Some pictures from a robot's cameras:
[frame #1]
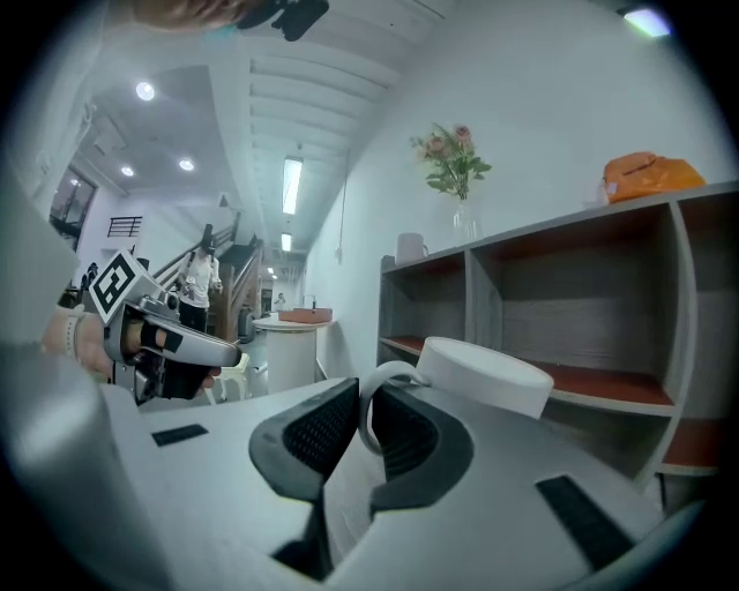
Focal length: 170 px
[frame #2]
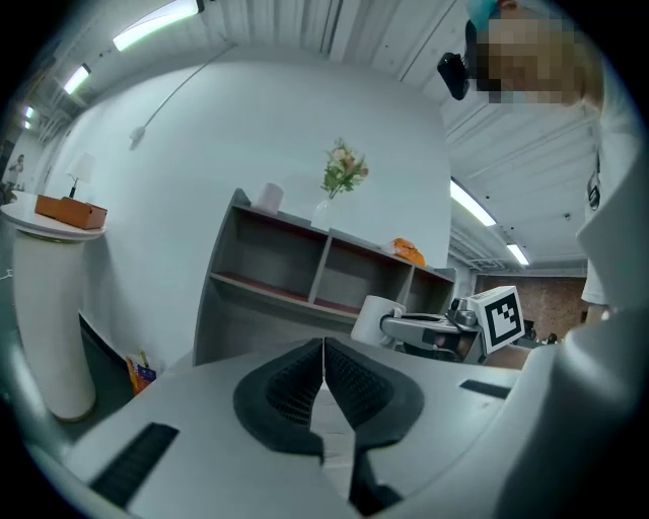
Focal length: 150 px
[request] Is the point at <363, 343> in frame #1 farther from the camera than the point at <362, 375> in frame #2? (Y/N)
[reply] Y
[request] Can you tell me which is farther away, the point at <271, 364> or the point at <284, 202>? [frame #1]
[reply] the point at <284, 202>
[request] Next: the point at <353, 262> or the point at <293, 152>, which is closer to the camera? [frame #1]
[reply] the point at <353, 262>
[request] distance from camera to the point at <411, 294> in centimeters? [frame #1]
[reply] 60 cm
